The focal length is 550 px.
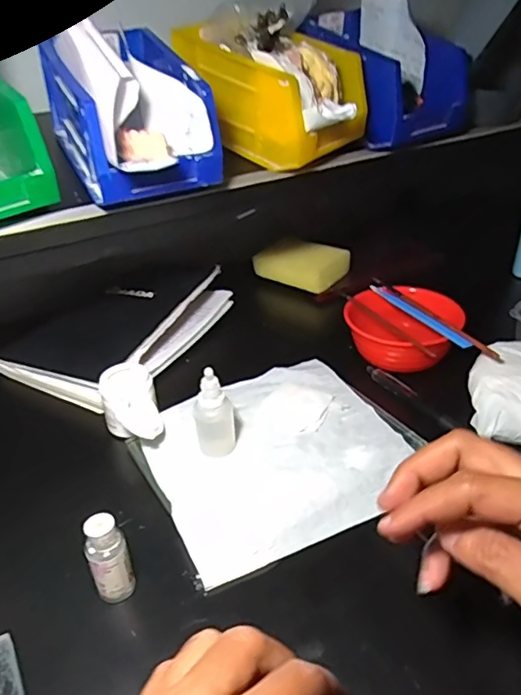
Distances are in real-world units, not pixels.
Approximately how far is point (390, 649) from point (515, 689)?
0.214 feet

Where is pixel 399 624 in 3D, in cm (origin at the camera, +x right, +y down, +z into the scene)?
(8.3, 16.5, 32.8)

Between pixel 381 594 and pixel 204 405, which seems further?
pixel 204 405

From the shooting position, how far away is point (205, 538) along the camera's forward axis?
37.1 cm

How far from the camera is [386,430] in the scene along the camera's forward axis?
452 millimetres

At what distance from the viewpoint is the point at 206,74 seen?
1.637 ft

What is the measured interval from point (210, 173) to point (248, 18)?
8.12 inches

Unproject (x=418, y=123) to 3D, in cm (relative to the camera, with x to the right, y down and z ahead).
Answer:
(16.4, -23.4, 57.3)

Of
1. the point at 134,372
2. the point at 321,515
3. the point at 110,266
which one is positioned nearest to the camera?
the point at 321,515

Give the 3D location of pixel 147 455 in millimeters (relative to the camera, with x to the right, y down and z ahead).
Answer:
(-90, 86, 436)

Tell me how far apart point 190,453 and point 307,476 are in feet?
0.317

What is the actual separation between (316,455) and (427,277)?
0.375 meters

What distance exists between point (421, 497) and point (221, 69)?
1.330 feet

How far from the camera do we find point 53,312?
628mm

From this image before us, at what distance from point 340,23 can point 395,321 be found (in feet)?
1.055

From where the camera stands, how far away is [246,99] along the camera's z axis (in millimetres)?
485

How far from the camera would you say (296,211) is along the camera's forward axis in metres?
0.711

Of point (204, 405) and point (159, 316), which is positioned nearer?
point (204, 405)

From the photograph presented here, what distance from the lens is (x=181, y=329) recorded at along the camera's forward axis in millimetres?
590

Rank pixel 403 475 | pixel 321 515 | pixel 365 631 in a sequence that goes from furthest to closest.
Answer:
1. pixel 321 515
2. pixel 365 631
3. pixel 403 475

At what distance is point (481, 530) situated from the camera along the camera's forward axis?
260mm

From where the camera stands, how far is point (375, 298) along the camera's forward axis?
575mm

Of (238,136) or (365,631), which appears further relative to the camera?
(238,136)
